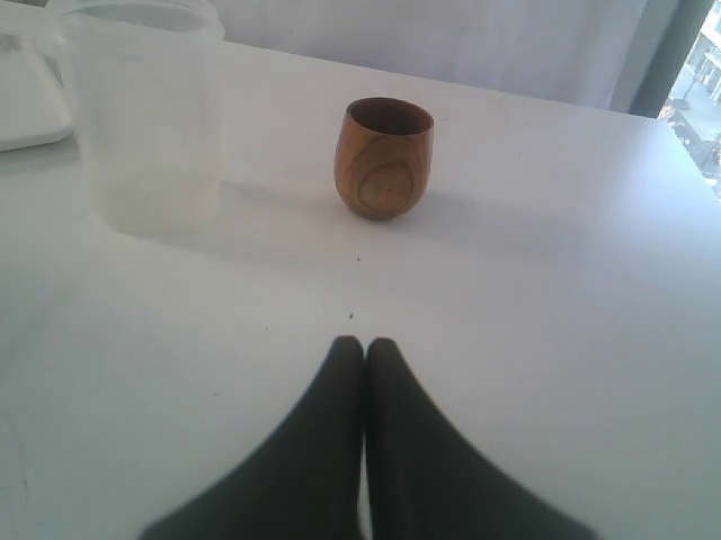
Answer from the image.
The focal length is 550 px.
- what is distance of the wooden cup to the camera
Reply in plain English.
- The distance between the lens and the wooden cup is 38.8 centimeters.
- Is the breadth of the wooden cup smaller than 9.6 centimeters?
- yes
